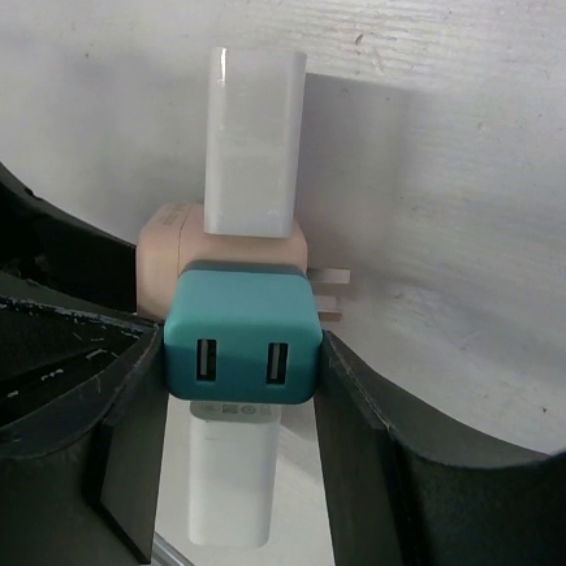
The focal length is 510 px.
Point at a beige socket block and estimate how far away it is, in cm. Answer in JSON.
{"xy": [175, 241], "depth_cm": 16.6}
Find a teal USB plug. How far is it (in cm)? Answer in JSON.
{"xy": [243, 335], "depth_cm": 12.7}
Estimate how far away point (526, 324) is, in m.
0.170
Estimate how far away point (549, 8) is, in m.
0.147
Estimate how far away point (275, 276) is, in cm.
15.1
